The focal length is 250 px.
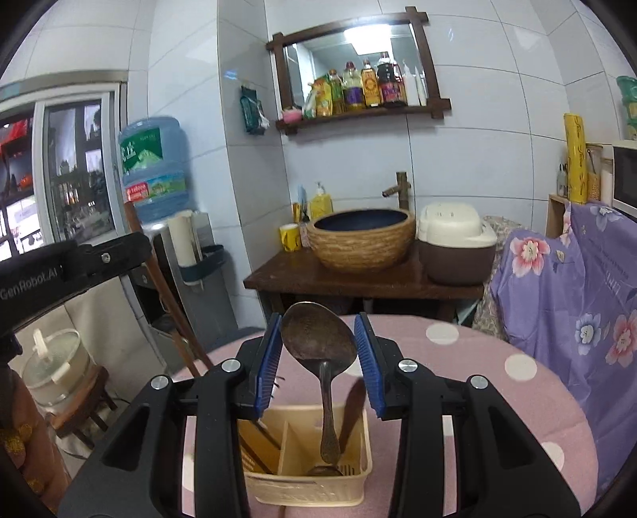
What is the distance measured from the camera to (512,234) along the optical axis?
0.572 m

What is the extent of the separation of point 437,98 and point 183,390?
1.087 metres

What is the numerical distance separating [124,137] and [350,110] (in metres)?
0.870

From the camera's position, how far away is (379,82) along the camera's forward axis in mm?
752

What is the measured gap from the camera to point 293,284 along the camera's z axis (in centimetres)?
77.7

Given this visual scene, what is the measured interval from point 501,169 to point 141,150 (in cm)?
138.5

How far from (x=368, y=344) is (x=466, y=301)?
0.674 meters

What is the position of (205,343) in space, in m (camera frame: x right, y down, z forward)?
(-0.454, 0.345, 0.863)

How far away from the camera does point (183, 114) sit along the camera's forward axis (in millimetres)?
748

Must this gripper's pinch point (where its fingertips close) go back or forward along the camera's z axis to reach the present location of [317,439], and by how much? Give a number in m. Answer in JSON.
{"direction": "forward", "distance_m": 0.061}

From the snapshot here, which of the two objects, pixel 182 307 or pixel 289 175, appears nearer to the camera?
pixel 182 307

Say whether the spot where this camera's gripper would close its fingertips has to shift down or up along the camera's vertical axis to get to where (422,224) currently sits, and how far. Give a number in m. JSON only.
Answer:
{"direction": "up", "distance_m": 0.123}

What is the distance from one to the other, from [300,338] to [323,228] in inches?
32.48

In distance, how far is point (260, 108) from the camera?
0.817 metres

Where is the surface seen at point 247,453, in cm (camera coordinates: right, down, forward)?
(-7.2, 19.8, 18.1)

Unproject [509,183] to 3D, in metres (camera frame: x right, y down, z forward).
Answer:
(0.823, -0.320, 0.783)

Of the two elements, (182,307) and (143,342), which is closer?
(182,307)

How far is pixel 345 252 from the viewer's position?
0.710 metres

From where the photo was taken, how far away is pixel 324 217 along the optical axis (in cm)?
94.6

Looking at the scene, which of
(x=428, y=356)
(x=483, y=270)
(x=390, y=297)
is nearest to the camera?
(x=428, y=356)

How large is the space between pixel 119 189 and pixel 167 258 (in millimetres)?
481

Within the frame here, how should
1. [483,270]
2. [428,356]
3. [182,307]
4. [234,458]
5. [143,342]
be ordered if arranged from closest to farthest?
[234,458] → [428,356] → [483,270] → [182,307] → [143,342]

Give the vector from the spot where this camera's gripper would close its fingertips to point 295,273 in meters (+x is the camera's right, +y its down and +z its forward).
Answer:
(-0.082, 0.020, 0.711)

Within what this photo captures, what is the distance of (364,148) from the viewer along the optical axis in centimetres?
96.5

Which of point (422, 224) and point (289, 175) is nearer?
point (422, 224)

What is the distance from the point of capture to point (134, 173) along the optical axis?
0.627m

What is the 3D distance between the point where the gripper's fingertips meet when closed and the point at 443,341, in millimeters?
396
